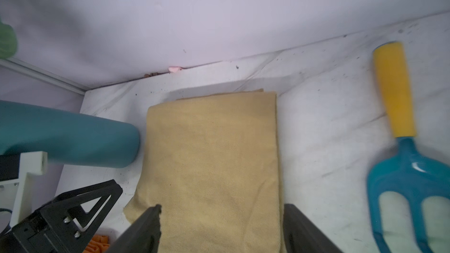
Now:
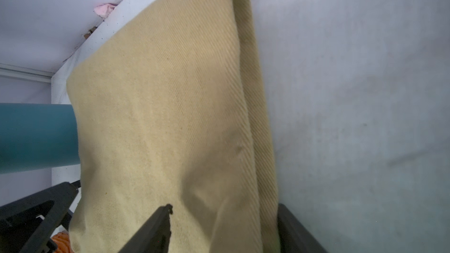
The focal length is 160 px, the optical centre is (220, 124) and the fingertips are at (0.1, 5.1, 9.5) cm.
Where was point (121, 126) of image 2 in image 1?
[194, 145]
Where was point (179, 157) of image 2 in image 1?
[239, 164]
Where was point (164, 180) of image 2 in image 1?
[225, 176]
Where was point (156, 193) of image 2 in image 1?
[217, 183]
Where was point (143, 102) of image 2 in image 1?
[216, 134]
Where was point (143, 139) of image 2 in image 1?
[212, 154]
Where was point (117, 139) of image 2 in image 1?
[189, 152]
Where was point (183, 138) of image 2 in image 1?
[242, 156]
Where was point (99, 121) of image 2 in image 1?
[175, 139]
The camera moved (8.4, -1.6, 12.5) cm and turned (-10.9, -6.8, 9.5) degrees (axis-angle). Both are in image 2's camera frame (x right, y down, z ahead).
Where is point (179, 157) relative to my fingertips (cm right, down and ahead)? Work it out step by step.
In image 1: (239, 164)
Lens distortion: small
Without the rotation = (239, 164) rotated by (10.9, 6.8, -9.5) degrees = (262, 128)
Parallax in x = 262 − 179 = 83 px
Pixels from centre = 262 − 220 = 42 px
Depth = (focal length × move right − pixels from centre × move ahead) / parallax = (160 × 8.4 − 42 × 12.5) / 83 = (1344 − 525) / 83 = 819 / 83 = 9.9 cm
Right of the camera = (x − centre x) × depth / focal length = (179 − 220) × 9.9 / 160 = -2.5 cm
Down from the camera = (y − centre y) × depth / focal length = (157 − 124) × 9.9 / 160 = 2.0 cm
Offset = (right, down, depth) − fingertips = (-2.5, 2.0, 9.9) − (0.1, 5.1, 9.5) = (-2.6, -3.1, 0.4) cm
Between the fingers? no
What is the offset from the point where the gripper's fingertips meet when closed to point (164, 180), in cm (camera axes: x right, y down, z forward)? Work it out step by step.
In image 1: (225, 176)
Lens distortion: small
Without the rotation = (225, 176) rotated by (10.9, 6.8, -9.5) degrees = (249, 141)
Parallax in x = 249 − 164 = 85 px
Pixels from centre = 249 − 220 = 29 px
Depth = (focal length × move right − pixels from centre × move ahead) / parallax = (160 × 8.4 − 29 × 12.5) / 85 = (1344 − 362.5) / 85 = 981.5 / 85 = 11.5 cm
Right of the camera ≈ -4.0 cm
Down from the camera ≈ 3.8 cm
Offset = (right, down, depth) − fingertips = (-4.0, 3.8, 11.5) − (0.1, 5.1, 9.5) = (-4.1, -1.3, 2.0) cm
Between the fingers? no
